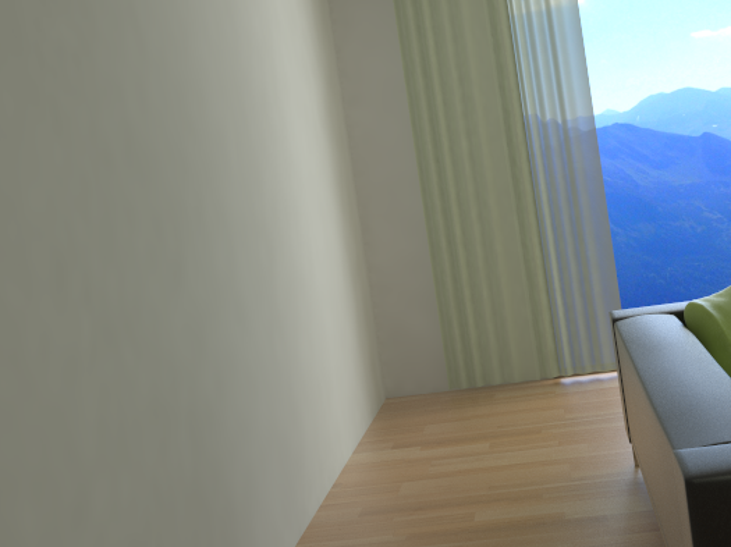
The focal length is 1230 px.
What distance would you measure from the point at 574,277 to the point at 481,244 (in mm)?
550

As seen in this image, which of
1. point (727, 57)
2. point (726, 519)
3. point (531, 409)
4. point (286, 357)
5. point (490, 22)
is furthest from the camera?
point (727, 57)

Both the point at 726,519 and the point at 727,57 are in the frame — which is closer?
the point at 726,519

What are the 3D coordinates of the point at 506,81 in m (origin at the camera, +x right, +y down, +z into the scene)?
(0.78, -1.07, 6.82)

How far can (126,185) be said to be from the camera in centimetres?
321

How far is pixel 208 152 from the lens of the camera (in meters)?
4.05

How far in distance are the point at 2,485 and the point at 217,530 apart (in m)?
1.37

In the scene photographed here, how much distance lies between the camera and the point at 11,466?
7.79 feet

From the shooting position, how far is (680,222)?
1294 cm

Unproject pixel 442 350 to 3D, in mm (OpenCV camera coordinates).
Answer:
(442, 439, 7149)

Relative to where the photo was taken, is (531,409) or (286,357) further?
(531,409)

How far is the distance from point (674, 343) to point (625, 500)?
84 cm

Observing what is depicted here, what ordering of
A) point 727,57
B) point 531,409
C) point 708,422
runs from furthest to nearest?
point 727,57
point 531,409
point 708,422

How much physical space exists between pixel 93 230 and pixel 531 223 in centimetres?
423

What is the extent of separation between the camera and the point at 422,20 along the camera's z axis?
270 inches

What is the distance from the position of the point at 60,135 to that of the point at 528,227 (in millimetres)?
4371

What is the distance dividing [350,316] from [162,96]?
9.49 feet

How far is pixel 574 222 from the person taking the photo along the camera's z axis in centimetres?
687

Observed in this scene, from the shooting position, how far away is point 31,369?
2.51m

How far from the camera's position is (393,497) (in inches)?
198

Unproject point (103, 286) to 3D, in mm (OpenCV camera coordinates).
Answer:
(-625, 29, 2964)

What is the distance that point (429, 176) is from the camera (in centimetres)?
693

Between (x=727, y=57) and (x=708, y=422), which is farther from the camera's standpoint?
(x=727, y=57)
